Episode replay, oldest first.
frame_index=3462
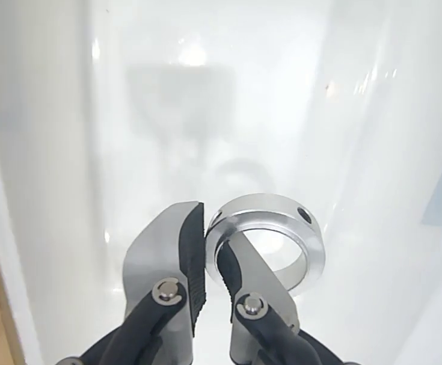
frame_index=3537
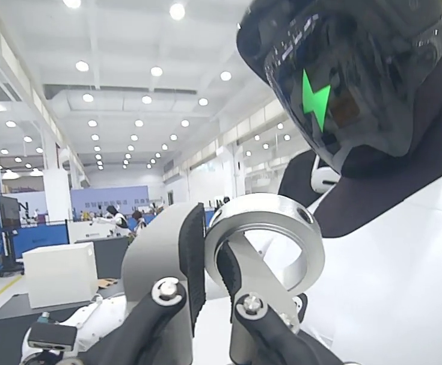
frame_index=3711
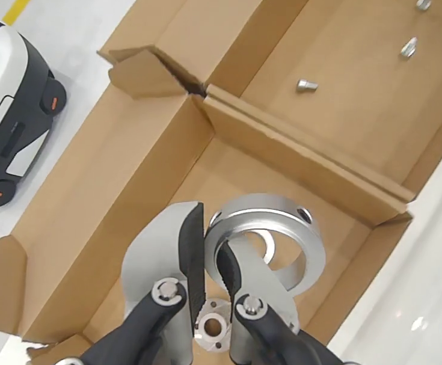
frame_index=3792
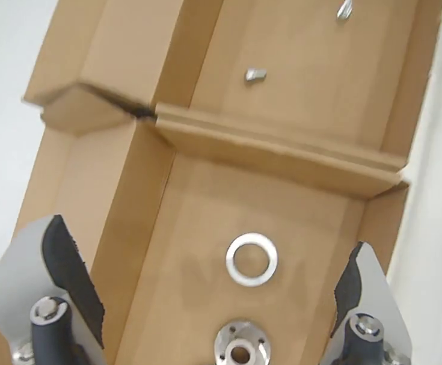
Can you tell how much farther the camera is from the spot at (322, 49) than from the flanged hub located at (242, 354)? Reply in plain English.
Approximately 72 mm.
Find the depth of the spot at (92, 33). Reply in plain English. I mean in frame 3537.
Estimated at 5356 mm.
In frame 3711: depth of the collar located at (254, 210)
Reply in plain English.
That's 107 mm.
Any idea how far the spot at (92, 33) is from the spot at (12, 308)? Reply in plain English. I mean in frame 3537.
approx 5477 mm
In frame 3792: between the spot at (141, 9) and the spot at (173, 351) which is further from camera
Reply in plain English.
The spot at (141, 9) is the more distant one.
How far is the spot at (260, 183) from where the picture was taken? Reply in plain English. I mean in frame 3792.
The camera is 300 mm from the spot at (260, 183).
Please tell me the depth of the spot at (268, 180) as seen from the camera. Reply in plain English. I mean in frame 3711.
Close to 324 mm.
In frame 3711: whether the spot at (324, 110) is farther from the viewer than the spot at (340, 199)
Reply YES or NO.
YES
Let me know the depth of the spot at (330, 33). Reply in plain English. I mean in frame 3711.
Approximately 362 mm.
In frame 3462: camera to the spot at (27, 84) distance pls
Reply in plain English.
Roughly 175 mm from the viewpoint.
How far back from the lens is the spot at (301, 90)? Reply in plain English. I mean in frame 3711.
The camera is 348 mm from the spot at (301, 90).
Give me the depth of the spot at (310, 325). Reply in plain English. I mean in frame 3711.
Looks like 263 mm.
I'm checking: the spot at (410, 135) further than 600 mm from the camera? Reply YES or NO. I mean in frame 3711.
NO
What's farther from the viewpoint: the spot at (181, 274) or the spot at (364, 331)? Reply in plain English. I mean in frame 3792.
The spot at (181, 274), by depth.
